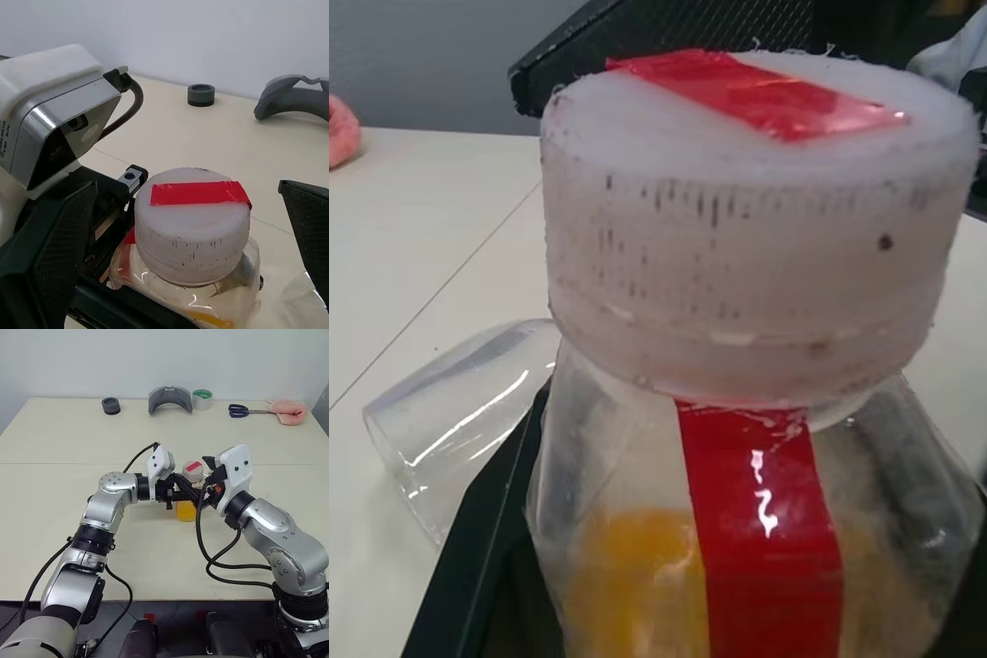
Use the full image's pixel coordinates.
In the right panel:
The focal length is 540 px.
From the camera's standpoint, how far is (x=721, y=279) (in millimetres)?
61

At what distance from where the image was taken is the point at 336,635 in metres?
0.176

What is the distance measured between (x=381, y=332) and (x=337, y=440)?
8.3 centimetres

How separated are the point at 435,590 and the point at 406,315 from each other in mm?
296

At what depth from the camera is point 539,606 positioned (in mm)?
63

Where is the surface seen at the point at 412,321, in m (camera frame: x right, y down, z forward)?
(-0.146, -0.004, 0.317)

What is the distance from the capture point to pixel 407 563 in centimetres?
19.6

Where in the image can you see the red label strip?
(765,528)

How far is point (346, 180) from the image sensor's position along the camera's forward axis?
1.641 ft

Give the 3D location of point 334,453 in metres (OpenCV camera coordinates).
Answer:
(-0.143, 0.055, 0.236)

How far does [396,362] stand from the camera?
0.942 feet

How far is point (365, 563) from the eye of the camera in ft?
0.644

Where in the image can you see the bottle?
(751,412)

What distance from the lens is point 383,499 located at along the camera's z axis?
0.217 meters
